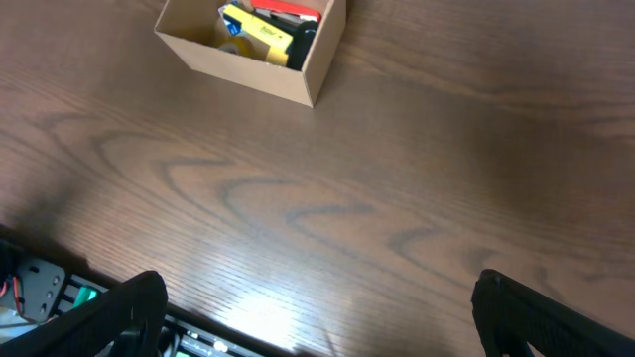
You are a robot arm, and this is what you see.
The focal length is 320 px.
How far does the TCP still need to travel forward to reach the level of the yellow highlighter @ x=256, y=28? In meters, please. 0.41
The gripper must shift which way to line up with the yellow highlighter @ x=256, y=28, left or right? left
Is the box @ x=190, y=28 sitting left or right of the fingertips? left
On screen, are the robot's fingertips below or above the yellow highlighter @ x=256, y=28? below
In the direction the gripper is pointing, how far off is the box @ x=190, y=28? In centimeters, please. 40
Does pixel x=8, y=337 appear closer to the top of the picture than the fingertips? no
